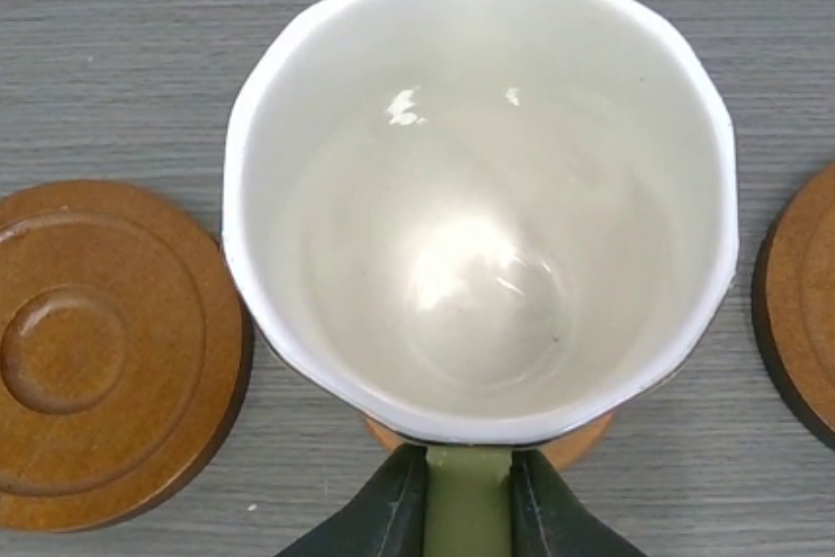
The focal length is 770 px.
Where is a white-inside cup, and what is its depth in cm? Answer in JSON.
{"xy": [481, 187], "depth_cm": 15.3}
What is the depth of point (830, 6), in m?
0.26
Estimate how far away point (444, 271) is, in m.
0.16
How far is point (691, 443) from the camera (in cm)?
23.2
